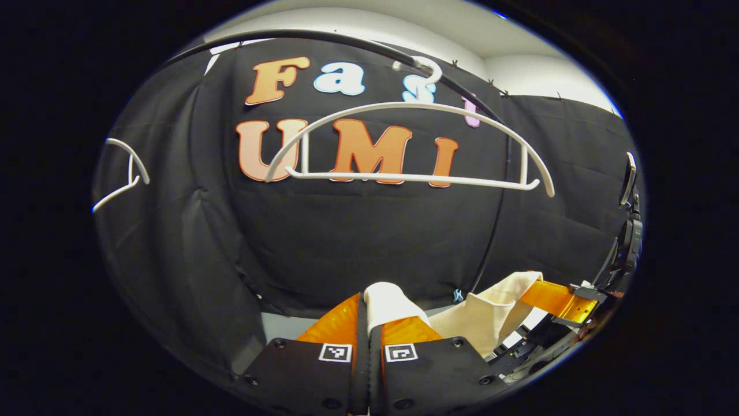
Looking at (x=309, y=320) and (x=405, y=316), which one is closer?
(x=405, y=316)

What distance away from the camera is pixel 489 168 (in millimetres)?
875

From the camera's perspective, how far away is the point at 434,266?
1015mm

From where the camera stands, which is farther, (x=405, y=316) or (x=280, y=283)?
(x=280, y=283)

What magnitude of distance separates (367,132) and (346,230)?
1.687ft

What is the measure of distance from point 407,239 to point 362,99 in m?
0.79

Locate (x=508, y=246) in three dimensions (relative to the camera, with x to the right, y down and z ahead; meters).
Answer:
(0.752, 0.221, 0.767)

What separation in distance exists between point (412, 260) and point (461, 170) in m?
0.60

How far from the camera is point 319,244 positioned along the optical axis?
0.86m

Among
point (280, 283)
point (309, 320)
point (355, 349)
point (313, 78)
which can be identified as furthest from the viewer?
point (309, 320)

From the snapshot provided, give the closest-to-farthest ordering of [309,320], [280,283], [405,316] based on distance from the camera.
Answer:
[405,316] < [280,283] < [309,320]

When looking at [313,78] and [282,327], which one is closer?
[313,78]

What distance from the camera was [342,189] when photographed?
2.623 feet

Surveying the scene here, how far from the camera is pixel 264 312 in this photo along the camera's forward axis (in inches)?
39.43

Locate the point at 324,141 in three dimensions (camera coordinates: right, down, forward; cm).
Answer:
(-18.2, -32.2, 69.8)

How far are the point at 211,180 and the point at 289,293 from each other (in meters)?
0.85

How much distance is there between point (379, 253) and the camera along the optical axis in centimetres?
92.5

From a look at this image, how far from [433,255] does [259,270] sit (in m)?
1.02

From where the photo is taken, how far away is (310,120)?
65.4cm

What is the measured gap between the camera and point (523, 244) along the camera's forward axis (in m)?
0.75

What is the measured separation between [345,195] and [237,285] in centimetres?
85.5

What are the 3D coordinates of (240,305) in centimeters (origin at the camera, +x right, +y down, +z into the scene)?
(-73.9, 62.8, 73.6)

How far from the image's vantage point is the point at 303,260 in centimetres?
88.3
